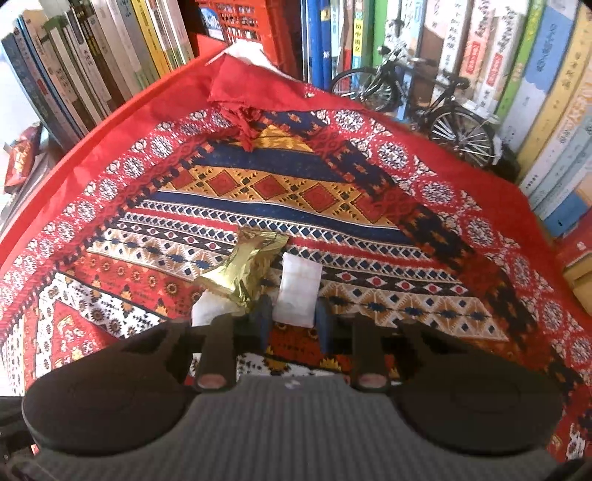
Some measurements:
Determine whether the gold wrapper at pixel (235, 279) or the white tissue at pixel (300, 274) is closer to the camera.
The white tissue.
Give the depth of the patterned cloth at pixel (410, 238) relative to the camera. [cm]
19.9 cm.
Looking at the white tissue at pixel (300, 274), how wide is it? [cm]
2.0 cm.
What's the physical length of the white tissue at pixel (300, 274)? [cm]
3.5 cm.
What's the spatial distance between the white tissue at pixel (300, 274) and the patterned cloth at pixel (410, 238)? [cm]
10.4 cm.
